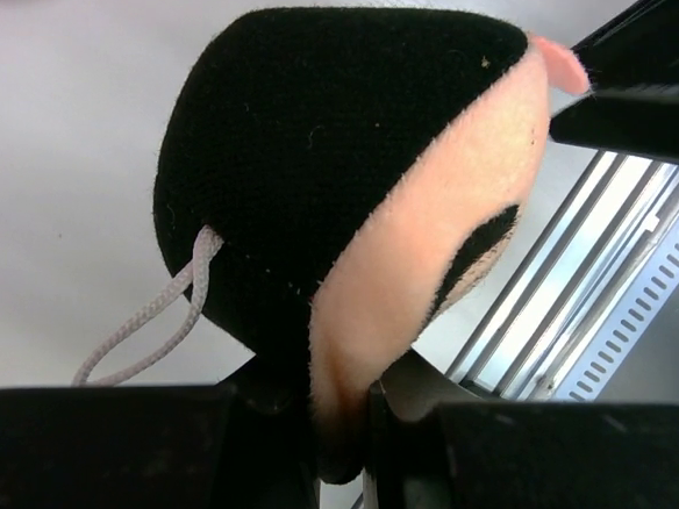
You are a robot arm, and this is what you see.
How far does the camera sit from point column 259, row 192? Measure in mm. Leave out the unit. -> 76
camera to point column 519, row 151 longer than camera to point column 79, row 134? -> nope
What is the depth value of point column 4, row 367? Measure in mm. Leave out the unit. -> 316
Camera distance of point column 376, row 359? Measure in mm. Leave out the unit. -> 79
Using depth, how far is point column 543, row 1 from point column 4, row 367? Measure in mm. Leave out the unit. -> 464
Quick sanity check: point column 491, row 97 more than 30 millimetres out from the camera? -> yep
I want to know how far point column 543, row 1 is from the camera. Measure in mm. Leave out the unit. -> 323
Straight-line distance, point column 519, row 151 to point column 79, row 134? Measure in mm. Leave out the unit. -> 303
